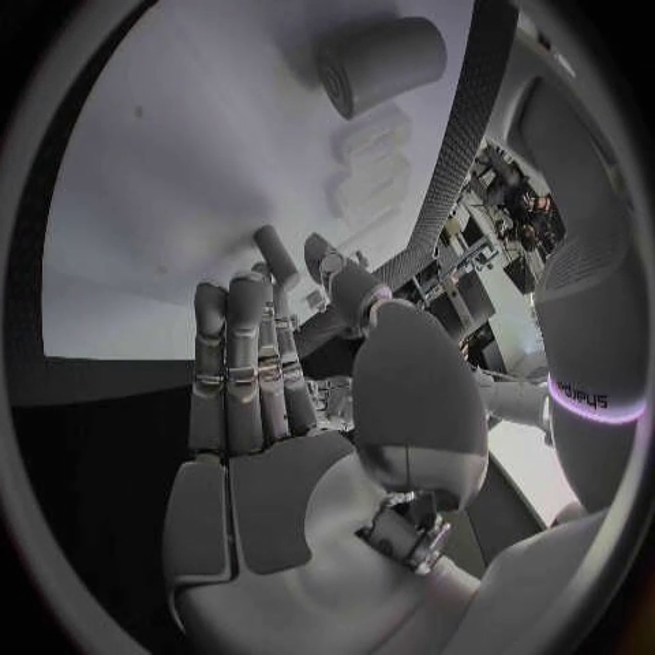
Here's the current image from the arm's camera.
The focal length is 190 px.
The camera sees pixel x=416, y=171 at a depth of 15.9 cm.
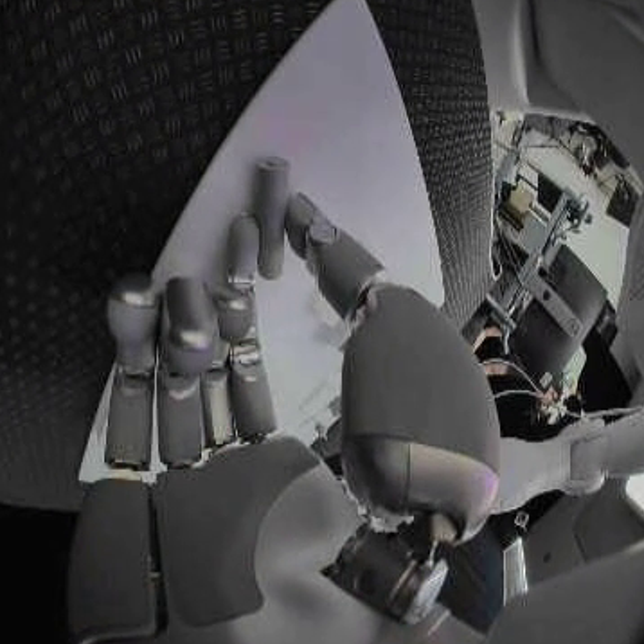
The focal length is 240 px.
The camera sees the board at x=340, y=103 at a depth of 10.3 cm.
